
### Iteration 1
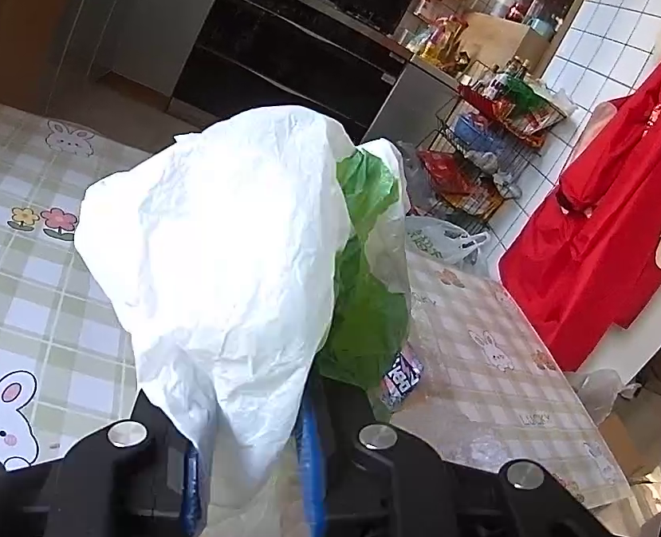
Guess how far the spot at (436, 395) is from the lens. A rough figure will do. 605 millimeters.

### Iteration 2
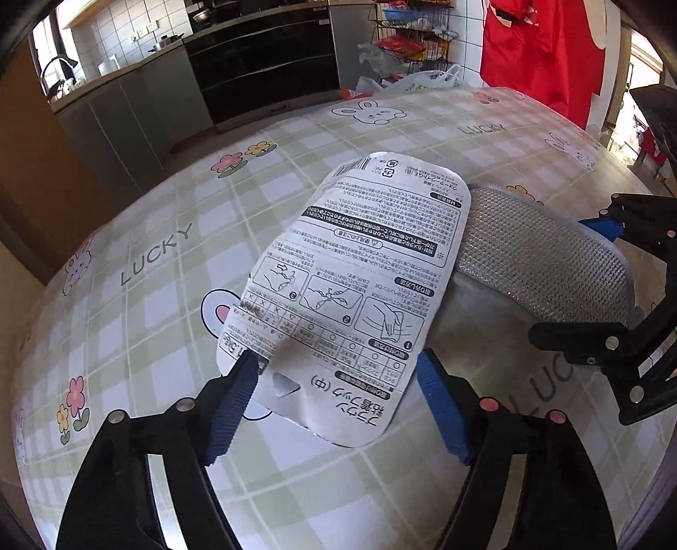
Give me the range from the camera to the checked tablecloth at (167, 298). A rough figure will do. 171 millimeters.
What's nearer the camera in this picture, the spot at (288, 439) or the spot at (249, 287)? The spot at (288, 439).
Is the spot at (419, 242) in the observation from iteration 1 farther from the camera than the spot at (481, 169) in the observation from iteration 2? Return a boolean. True
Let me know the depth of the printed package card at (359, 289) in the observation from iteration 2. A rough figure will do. 139 millimeters.
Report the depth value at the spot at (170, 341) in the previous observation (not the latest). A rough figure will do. 89 millimeters.
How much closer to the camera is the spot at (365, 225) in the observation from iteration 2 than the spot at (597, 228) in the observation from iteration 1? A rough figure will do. 867 millimeters.
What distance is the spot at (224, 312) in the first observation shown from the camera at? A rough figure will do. 88 millimeters.
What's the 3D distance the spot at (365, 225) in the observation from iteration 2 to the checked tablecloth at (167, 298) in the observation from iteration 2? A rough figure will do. 156 millimeters.
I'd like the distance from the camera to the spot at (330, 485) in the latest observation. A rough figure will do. 97 millimeters.
